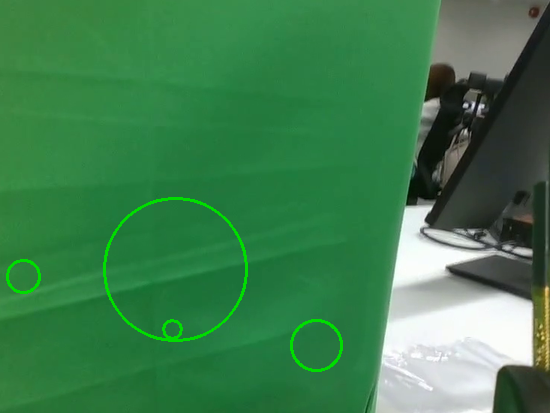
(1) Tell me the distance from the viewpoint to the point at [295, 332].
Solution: 15.0 inches
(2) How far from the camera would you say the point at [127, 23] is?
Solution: 10.7 inches
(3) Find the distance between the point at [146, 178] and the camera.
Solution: 11.6 inches
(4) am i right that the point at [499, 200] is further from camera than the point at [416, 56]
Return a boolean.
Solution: true
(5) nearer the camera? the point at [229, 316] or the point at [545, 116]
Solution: the point at [229, 316]
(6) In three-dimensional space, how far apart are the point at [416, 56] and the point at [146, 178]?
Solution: 6.8 inches
